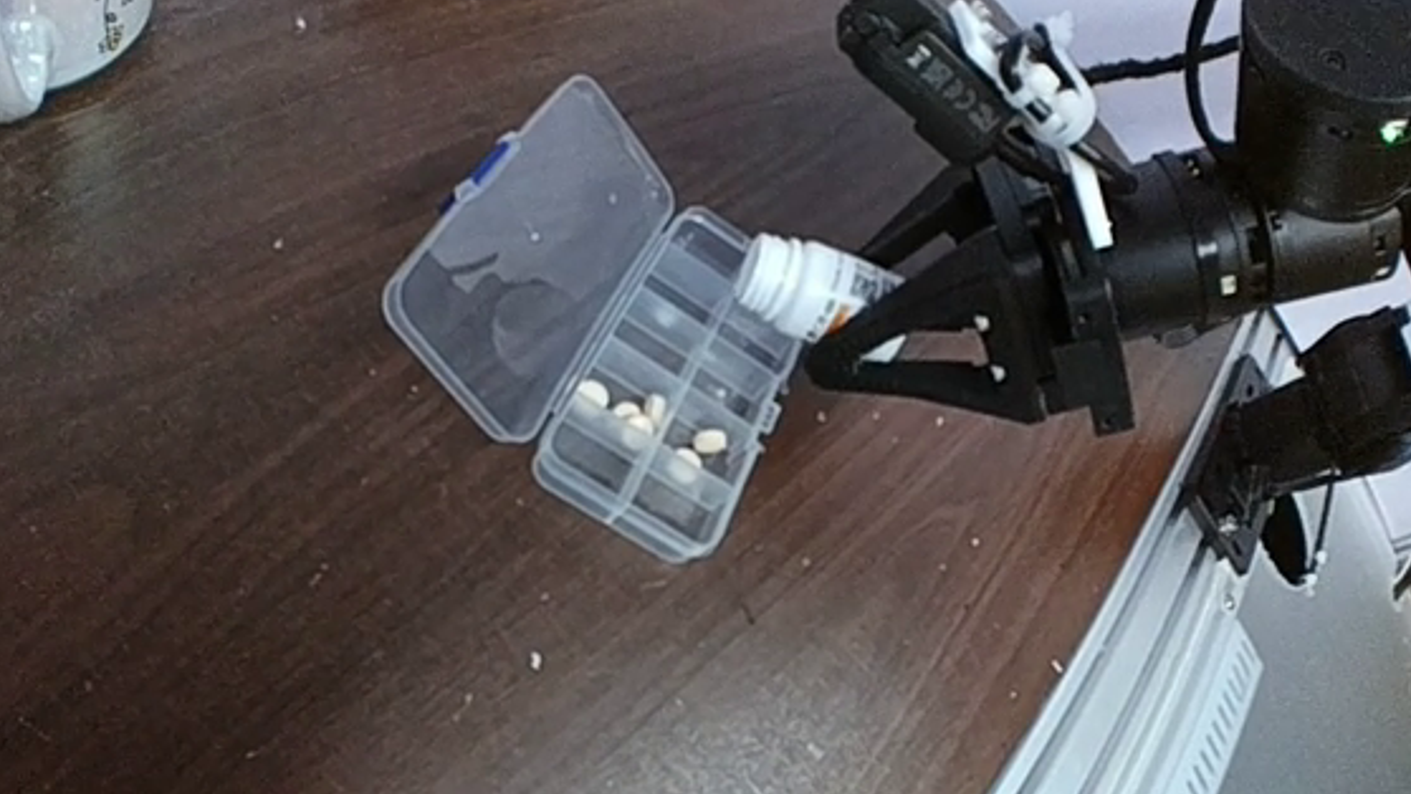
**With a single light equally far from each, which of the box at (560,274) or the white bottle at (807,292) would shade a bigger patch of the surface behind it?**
the box

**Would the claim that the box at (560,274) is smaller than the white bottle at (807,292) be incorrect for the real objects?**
yes

